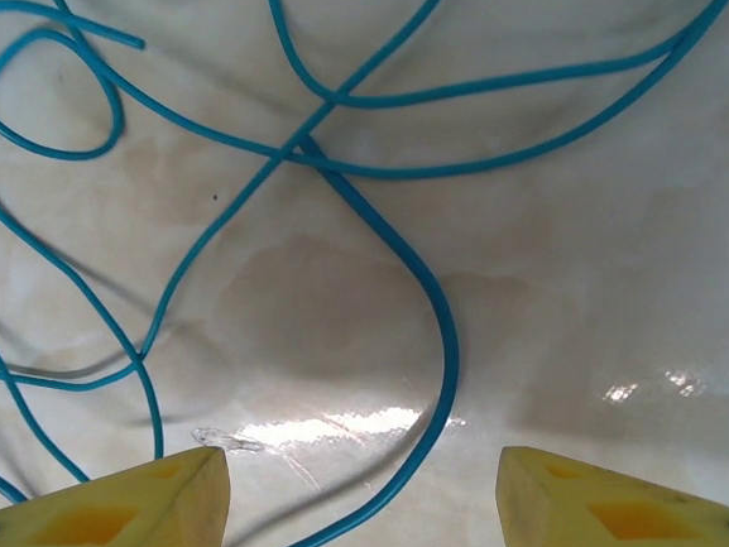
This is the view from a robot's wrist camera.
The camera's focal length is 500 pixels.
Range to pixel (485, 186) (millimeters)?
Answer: Around 93 millimeters.
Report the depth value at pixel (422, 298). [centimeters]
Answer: Around 10.0 centimeters.
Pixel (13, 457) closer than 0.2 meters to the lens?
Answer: Yes.
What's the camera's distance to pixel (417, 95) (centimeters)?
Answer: Around 9.2 centimeters.
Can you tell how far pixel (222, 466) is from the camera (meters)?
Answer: Around 0.091 meters.
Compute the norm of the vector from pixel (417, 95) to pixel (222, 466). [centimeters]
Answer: Around 7.7 centimeters.
